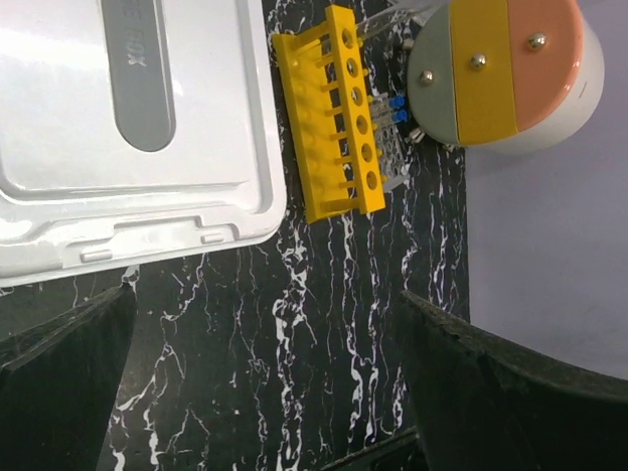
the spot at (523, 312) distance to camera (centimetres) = 87
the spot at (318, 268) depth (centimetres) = 57
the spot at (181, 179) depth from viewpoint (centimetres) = 25
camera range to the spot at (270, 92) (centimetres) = 30
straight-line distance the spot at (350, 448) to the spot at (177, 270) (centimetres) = 36
